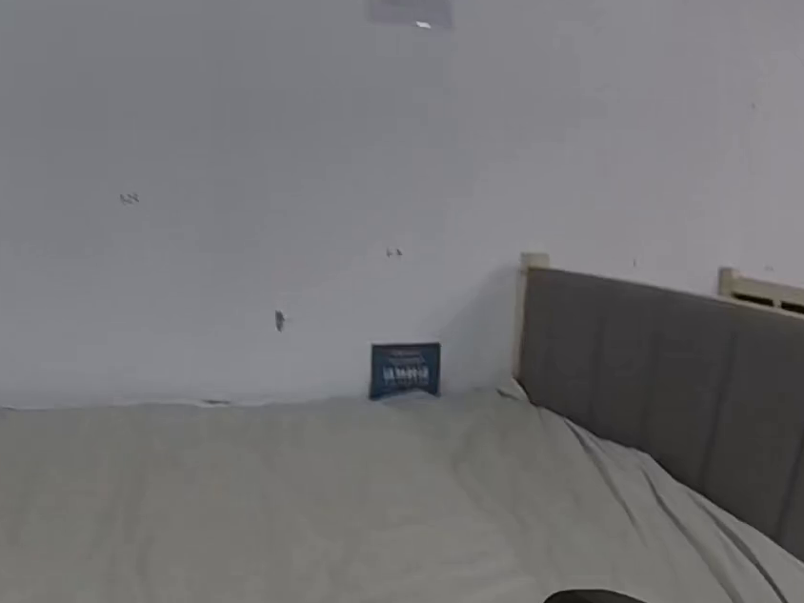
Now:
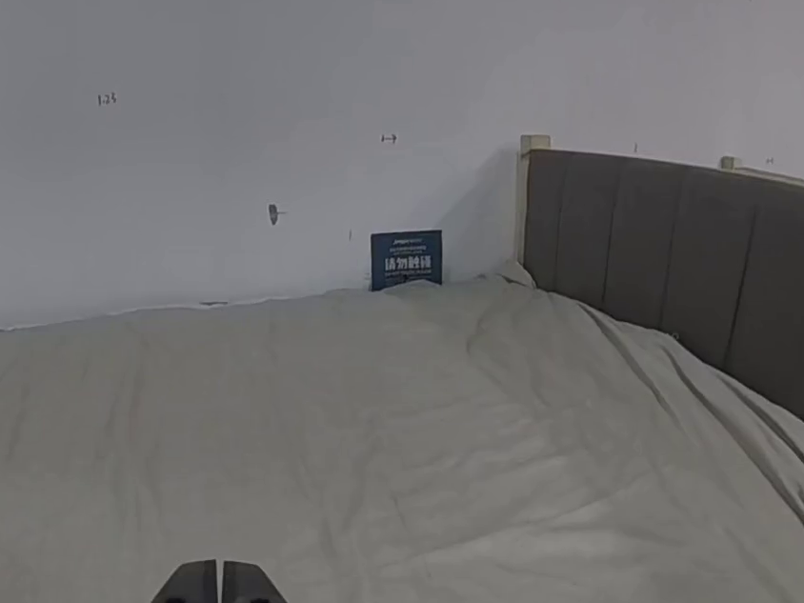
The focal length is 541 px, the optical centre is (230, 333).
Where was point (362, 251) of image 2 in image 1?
[362, 361]
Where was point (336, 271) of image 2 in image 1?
[336, 378]
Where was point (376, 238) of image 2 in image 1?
[376, 349]
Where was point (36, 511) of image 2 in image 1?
[34, 590]
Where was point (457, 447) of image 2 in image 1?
[429, 561]
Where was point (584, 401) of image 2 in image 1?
[557, 520]
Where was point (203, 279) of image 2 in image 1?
[208, 377]
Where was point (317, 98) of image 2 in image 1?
[328, 211]
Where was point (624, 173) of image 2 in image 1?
[615, 297]
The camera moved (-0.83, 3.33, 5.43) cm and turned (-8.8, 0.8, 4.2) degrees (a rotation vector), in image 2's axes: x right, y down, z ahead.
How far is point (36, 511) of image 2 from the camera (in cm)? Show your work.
In image 1: (34, 590)
Lens distortion: too large to triangulate
Estimated depth ≈ 50.2 cm
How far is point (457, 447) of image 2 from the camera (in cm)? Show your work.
In image 1: (429, 561)
Lens distortion: too large to triangulate
Estimated depth ≈ 54.6 cm
